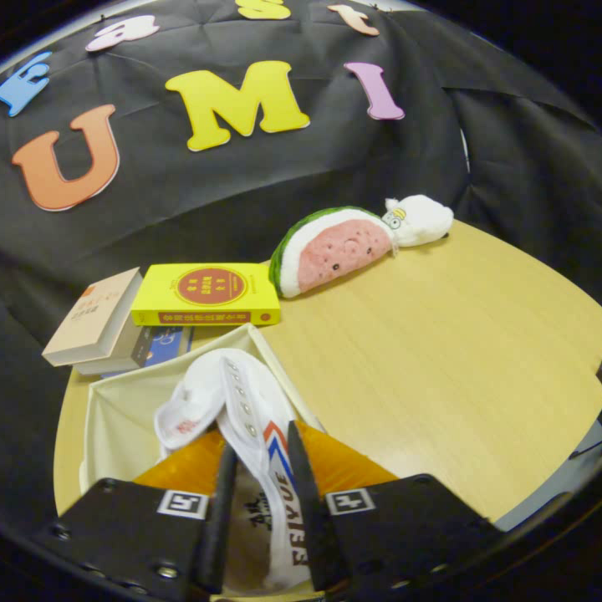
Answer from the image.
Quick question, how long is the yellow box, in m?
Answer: 0.255
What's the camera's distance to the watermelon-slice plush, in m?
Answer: 0.482
